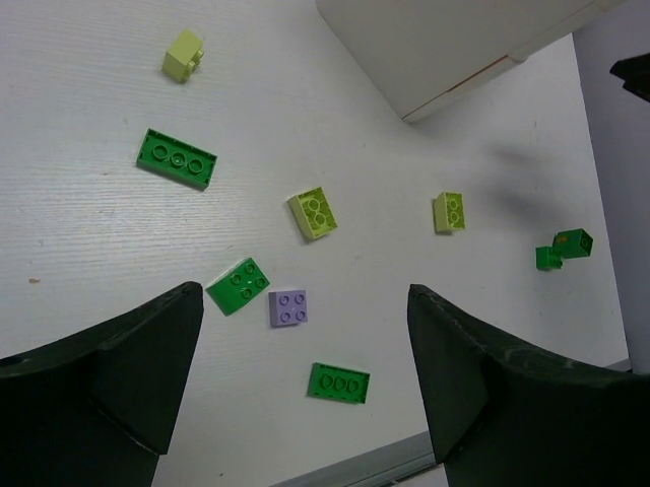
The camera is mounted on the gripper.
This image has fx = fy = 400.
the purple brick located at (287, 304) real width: 34 millimetres.
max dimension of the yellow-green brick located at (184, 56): 42 millimetres.
